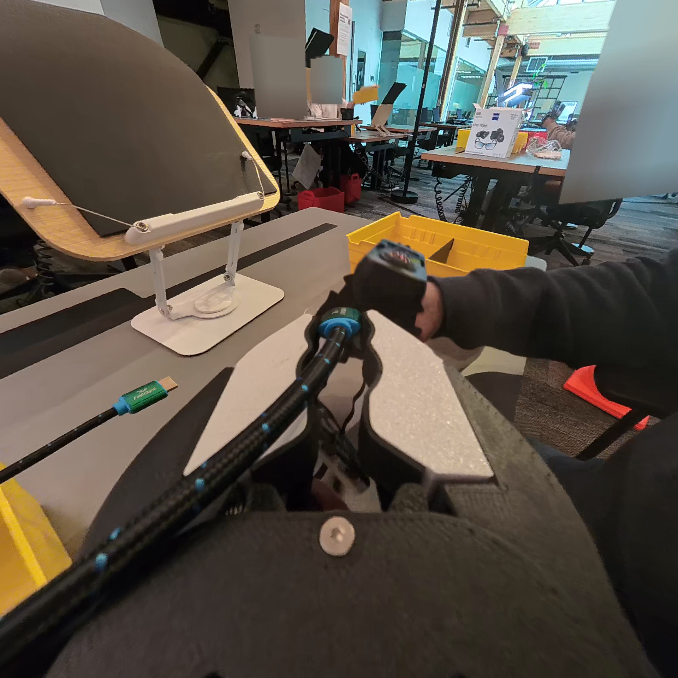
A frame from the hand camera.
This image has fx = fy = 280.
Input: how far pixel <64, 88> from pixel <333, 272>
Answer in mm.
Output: around 460 mm
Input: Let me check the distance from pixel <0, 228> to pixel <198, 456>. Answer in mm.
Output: around 1868 mm
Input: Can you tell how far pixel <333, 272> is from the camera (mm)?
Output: around 644 mm
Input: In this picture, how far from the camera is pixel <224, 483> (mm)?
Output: around 61 mm
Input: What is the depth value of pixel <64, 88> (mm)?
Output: around 329 mm
